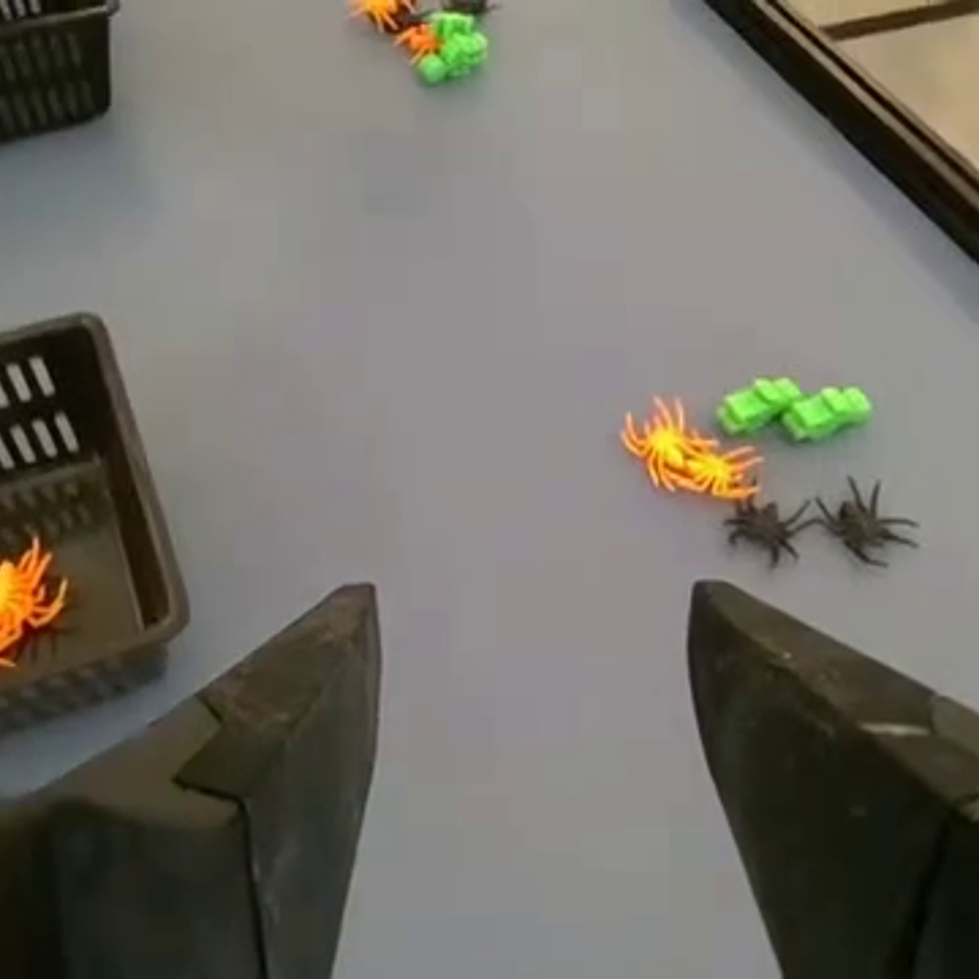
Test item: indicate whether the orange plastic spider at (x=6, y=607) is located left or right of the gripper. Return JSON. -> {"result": "left"}
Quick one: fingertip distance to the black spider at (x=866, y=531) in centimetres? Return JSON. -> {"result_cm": 23.4}
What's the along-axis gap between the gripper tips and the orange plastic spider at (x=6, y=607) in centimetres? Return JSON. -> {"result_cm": 13.5}
